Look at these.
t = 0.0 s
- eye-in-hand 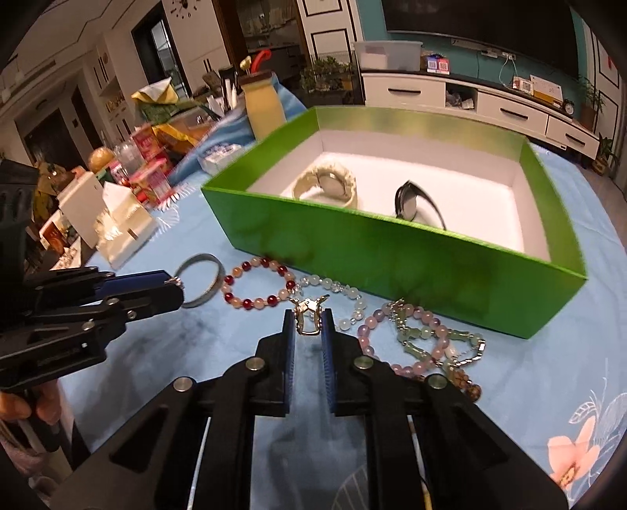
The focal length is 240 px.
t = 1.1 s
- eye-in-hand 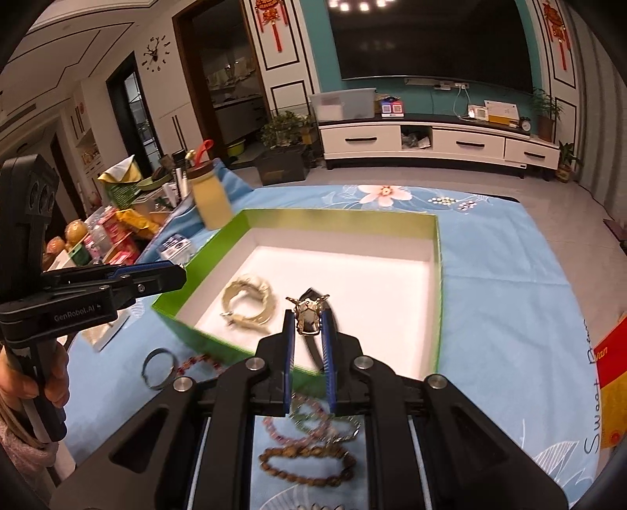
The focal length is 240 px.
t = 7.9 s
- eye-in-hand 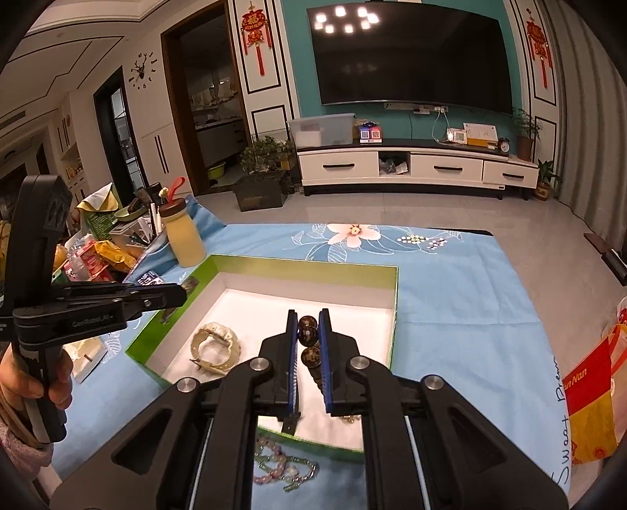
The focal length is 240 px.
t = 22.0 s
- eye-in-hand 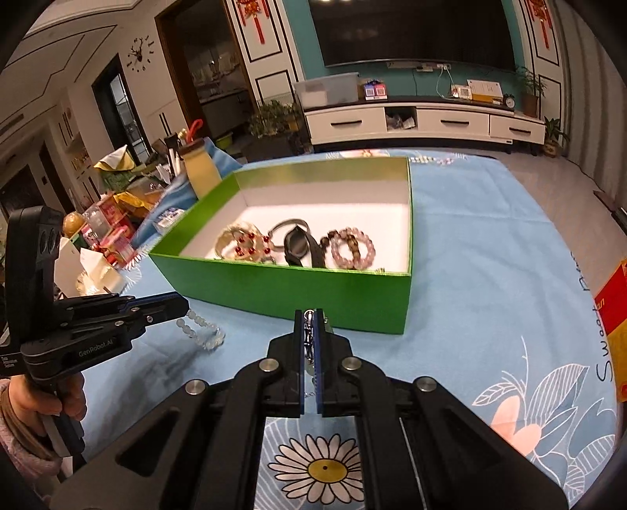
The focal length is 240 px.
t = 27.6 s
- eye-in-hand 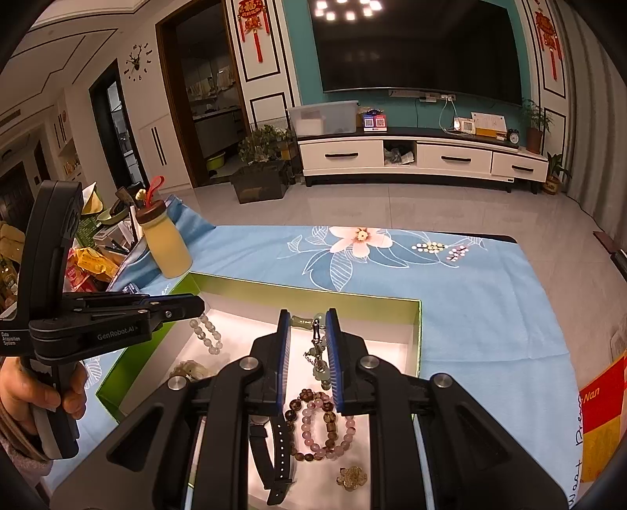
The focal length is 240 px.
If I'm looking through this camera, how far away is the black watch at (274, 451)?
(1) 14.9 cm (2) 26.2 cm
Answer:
1
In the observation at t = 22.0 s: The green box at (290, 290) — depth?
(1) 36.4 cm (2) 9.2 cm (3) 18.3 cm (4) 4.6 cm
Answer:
3
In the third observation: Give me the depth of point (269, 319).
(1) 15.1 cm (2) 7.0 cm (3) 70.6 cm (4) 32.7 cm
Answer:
4
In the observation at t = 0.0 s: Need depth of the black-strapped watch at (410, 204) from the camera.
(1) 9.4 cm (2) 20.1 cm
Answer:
2
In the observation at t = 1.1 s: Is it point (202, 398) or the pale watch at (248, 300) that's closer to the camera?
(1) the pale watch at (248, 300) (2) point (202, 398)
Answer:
2
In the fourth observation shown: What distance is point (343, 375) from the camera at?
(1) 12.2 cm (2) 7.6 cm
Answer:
2
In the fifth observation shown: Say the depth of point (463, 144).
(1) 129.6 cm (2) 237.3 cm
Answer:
1
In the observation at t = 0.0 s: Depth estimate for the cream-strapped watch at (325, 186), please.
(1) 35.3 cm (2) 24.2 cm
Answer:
2
